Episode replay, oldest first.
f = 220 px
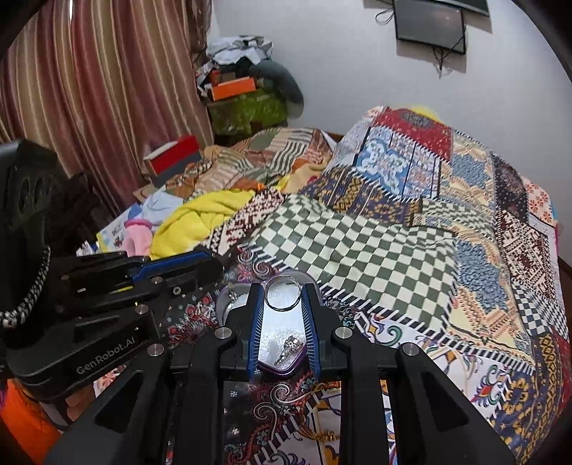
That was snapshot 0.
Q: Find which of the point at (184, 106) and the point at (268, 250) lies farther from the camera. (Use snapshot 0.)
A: The point at (184, 106).
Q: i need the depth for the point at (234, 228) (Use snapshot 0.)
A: ~31.9 cm.
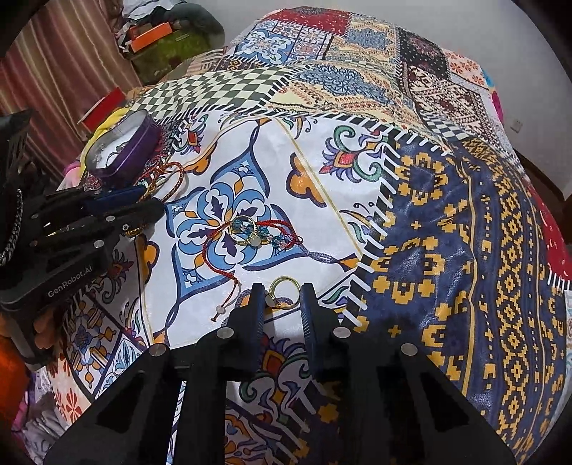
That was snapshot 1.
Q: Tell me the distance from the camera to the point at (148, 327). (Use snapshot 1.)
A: ~11.9 cm.
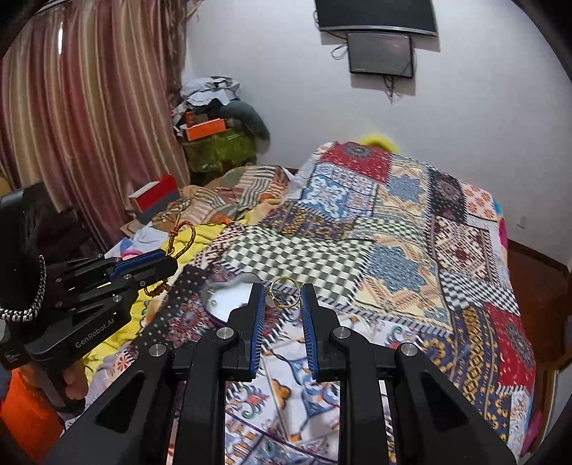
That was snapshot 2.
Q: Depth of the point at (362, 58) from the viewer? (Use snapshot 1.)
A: ~33.6 cm.
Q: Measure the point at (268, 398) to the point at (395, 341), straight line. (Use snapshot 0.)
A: ~12.3 cm.
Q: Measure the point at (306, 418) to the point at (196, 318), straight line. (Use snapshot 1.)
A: ~8.5 cm.
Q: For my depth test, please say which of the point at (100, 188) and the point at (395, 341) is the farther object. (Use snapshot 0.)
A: The point at (100, 188).
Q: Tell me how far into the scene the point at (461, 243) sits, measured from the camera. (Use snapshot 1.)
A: ~8.7 cm.
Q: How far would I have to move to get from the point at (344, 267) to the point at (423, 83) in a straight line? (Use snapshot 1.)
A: ~48.9 cm.
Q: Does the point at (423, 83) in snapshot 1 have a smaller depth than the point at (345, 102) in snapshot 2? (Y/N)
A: Y.
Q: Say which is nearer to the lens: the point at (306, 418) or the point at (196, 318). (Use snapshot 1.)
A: The point at (306, 418).
